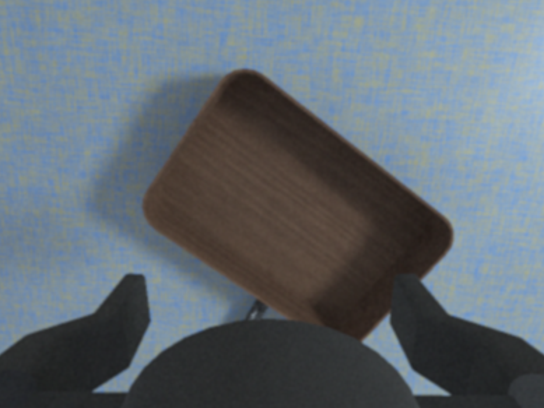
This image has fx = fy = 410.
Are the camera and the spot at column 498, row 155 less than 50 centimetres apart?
Yes.
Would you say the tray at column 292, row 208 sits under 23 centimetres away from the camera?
No.
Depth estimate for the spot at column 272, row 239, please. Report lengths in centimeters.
31.4 centimetres.
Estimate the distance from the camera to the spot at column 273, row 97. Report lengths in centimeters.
28.6 centimetres.
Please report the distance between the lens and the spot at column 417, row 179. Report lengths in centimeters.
30.6 centimetres.
